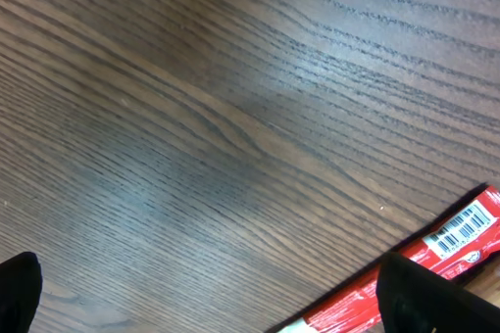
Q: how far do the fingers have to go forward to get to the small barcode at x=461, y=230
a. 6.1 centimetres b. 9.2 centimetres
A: a.
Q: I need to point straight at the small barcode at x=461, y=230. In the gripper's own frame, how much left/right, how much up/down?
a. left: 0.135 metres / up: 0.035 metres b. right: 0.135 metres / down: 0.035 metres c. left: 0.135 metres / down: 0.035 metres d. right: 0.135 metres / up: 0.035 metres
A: b.
